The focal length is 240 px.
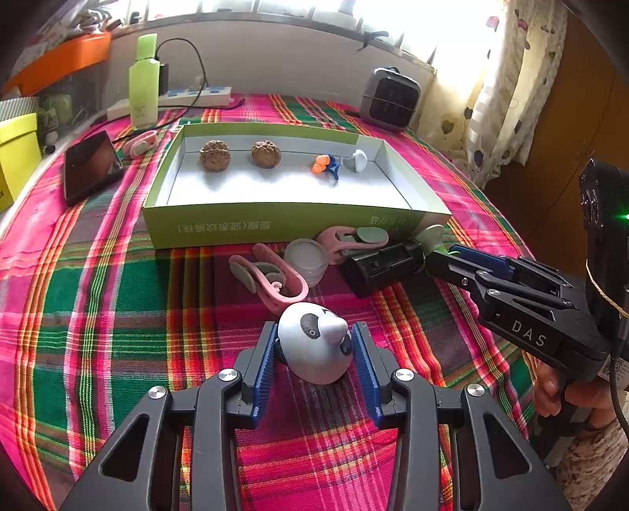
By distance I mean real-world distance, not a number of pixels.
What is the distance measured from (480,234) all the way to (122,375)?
1.221 ft

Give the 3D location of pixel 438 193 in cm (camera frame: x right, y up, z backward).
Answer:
(17.1, 10.3, -29.3)

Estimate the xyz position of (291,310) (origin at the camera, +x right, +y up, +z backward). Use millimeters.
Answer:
(-11, -21, -115)

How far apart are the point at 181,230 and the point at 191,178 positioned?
8.7 centimetres

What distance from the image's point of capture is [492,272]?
0.123 meters

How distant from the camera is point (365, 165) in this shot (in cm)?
25.1

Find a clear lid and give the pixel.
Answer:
(307, 258)

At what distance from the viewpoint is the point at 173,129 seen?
252 millimetres

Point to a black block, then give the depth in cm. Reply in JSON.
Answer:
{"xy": [385, 265], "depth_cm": 15.1}

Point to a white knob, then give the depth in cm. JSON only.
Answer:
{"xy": [358, 159], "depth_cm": 24.4}

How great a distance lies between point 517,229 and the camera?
772 mm

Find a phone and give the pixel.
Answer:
(92,165)

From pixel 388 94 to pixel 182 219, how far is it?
1.507 feet

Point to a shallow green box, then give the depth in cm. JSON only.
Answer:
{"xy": [275, 226], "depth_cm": 15.2}

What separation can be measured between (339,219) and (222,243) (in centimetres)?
8.0

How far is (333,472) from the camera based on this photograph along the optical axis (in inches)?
3.40

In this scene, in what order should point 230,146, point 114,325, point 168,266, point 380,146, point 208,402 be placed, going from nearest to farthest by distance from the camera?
point 208,402 < point 114,325 < point 168,266 < point 230,146 < point 380,146

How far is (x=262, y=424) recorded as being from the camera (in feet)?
0.315

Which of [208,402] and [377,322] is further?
[377,322]

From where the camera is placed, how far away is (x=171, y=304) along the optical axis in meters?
0.121

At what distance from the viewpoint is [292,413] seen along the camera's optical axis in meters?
0.103

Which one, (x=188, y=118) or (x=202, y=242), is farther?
(x=188, y=118)
